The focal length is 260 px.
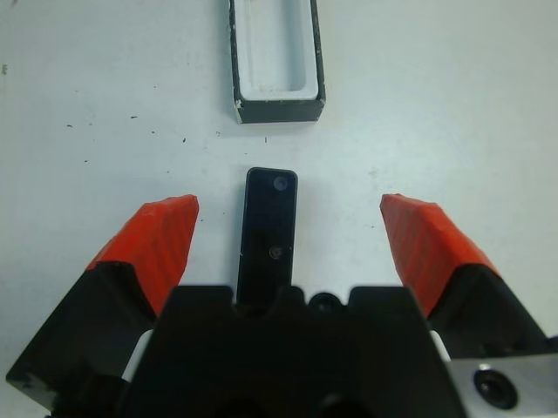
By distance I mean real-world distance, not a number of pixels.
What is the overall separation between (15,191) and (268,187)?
0.139 metres

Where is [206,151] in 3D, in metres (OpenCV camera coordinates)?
(-0.047, -0.044, 0.152)

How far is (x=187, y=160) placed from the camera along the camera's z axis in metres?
0.150

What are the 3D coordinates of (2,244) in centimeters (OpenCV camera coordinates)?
(-15.4, 1.0, 13.6)

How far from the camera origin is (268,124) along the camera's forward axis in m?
0.157

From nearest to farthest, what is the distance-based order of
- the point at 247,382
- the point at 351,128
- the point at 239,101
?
the point at 247,382, the point at 239,101, the point at 351,128

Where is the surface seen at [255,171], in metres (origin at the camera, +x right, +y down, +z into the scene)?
(-0.017, -0.028, 0.137)

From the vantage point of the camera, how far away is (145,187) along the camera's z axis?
0.481 feet

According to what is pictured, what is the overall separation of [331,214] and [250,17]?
127 millimetres

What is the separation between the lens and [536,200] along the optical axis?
0.174 meters

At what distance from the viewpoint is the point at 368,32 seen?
166mm

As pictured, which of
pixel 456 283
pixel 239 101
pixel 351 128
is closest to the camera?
pixel 456 283

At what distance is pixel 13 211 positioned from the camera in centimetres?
13.8

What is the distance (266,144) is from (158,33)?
0.092 meters

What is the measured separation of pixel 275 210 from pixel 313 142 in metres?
0.053

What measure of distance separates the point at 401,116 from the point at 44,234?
219mm

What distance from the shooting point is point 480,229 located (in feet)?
0.550

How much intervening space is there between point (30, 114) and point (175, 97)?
81 millimetres

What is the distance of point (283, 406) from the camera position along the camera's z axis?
42 millimetres

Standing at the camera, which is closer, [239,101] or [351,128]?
[239,101]

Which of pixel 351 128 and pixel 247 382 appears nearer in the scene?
pixel 247 382

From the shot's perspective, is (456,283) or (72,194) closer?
(456,283)

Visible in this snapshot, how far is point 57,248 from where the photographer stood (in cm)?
13.9
